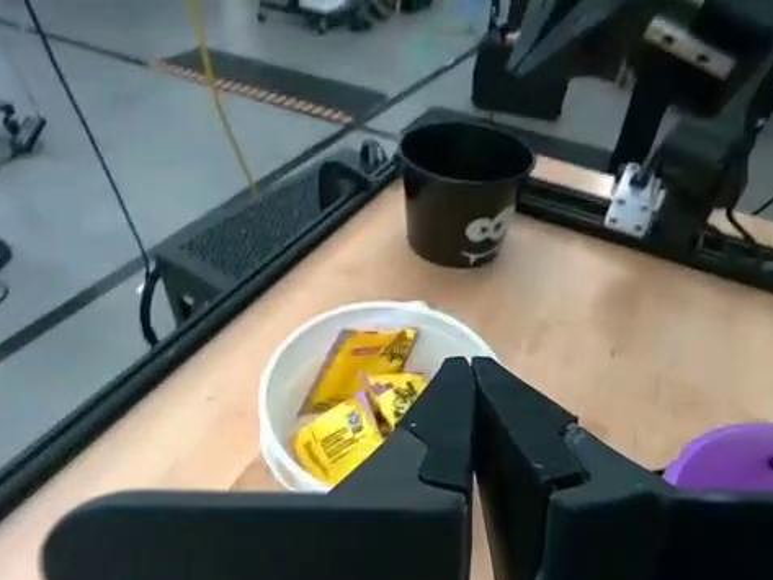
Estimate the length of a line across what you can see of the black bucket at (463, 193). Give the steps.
True size ≈ 11.9 cm
Edge pixels: (404, 194), (517, 194)
Size in the image = 517 − 404 = 113 px
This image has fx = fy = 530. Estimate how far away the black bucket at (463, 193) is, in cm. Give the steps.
Depth = focal length × true size ÷ size in the image = 530 × 11.9 ÷ 113 = 55.8 cm
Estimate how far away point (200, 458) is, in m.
0.395
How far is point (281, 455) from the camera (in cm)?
27.2
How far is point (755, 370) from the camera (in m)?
0.512
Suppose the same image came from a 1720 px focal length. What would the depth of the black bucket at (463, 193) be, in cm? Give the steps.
Depth = focal length × true size ÷ size in the image = 1720 × 11.9 ÷ 113 = 181.1 cm
